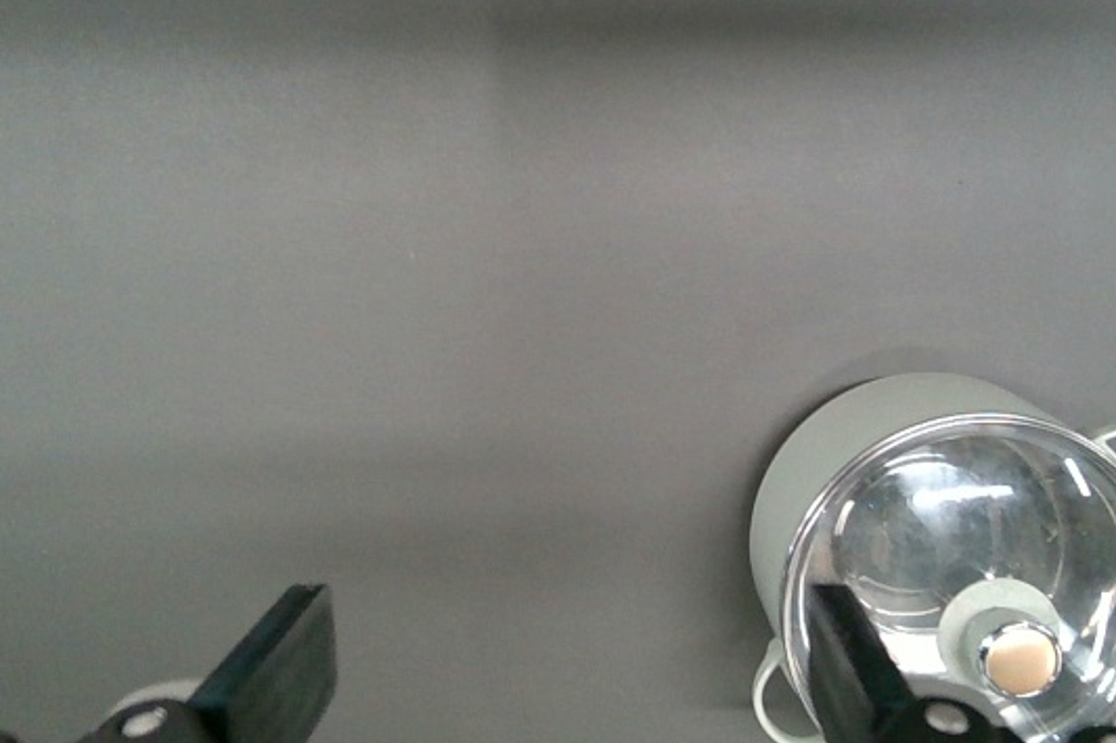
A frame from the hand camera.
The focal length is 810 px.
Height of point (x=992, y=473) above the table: 0.052 m.
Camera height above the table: 0.597 m.
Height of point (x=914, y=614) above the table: 0.050 m.
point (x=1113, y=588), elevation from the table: 0.094 m.
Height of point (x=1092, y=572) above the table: 0.075 m.
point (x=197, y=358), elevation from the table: 0.000 m.
